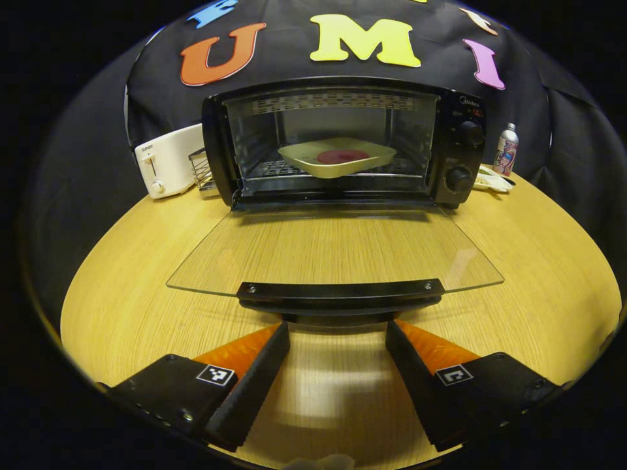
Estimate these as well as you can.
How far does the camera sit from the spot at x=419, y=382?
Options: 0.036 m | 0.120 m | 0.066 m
0.066 m
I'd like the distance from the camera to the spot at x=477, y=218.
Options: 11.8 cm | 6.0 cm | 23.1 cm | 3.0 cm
23.1 cm
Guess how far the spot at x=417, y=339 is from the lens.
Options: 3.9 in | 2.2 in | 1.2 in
3.9 in
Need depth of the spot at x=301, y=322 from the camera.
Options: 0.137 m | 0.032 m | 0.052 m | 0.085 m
0.137 m
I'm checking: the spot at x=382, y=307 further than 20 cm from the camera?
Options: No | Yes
No
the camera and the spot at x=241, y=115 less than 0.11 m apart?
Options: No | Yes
No
